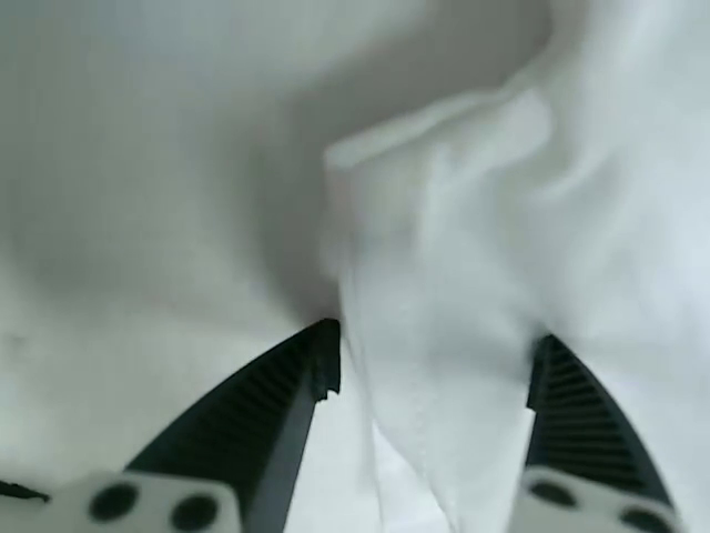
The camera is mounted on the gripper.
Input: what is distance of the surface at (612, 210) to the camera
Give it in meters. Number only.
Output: 0.115
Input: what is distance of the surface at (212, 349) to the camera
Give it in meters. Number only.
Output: 0.124
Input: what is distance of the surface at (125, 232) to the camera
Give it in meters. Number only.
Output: 0.111
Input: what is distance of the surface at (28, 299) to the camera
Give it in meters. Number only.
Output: 0.120
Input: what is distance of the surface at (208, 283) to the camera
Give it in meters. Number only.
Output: 0.116
